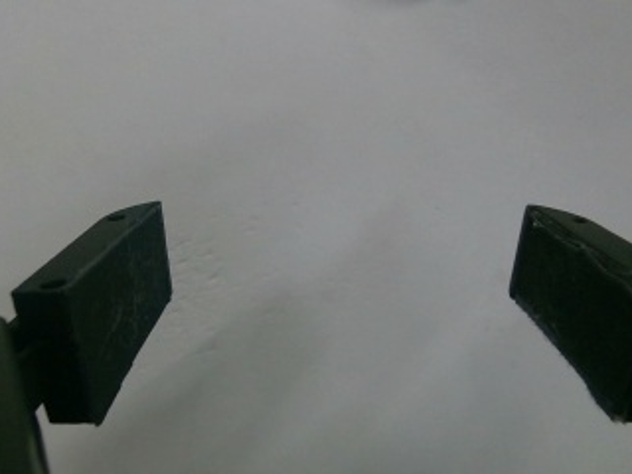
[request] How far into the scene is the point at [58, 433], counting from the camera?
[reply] 11.8 centimetres
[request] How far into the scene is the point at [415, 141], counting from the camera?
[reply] 18.4 centimetres
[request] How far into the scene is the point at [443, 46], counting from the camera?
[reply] 21.4 centimetres
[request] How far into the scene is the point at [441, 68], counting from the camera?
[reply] 20.7 centimetres
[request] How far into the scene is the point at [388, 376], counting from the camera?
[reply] 13.7 centimetres
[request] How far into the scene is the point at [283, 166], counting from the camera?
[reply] 16.9 centimetres
